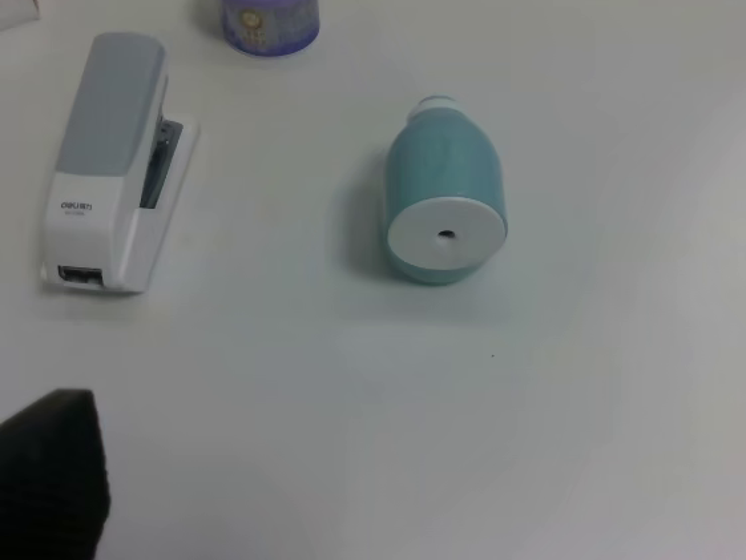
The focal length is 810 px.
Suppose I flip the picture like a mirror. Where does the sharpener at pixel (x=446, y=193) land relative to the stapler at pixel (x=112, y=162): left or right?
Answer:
Left
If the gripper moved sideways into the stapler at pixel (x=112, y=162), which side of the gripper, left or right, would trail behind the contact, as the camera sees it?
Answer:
Right
